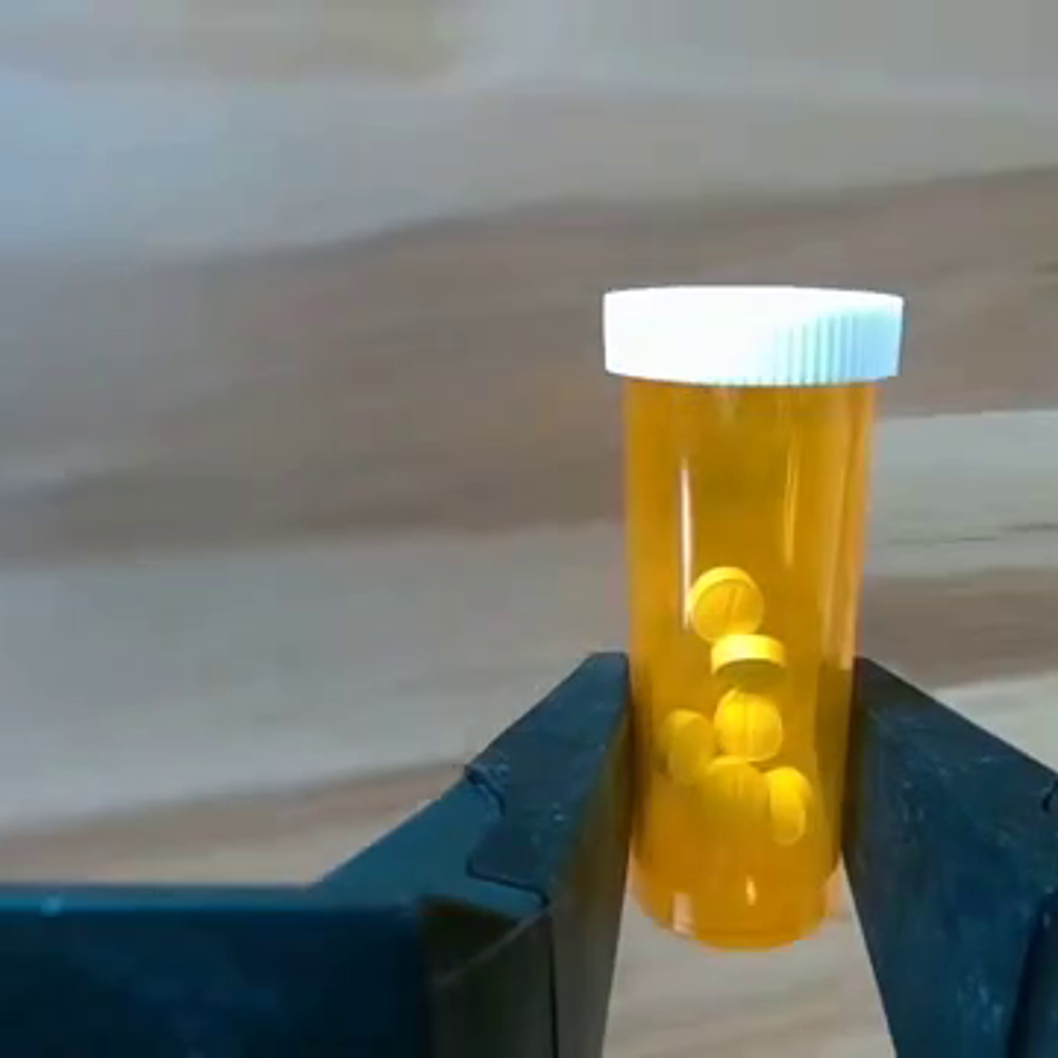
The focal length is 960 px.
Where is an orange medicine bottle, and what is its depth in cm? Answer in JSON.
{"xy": [753, 365], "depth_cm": 8.0}
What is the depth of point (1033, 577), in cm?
15.7
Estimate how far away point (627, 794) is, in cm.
9.0
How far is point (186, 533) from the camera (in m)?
0.12
